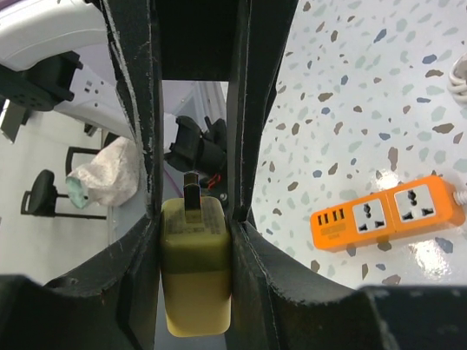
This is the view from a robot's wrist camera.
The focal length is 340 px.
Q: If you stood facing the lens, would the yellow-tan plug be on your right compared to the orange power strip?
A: Yes
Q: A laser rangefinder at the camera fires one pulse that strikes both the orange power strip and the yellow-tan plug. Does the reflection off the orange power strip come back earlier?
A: No
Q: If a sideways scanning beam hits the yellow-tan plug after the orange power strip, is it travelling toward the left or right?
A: Left
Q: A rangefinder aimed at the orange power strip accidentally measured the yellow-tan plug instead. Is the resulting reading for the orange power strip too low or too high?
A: Too low
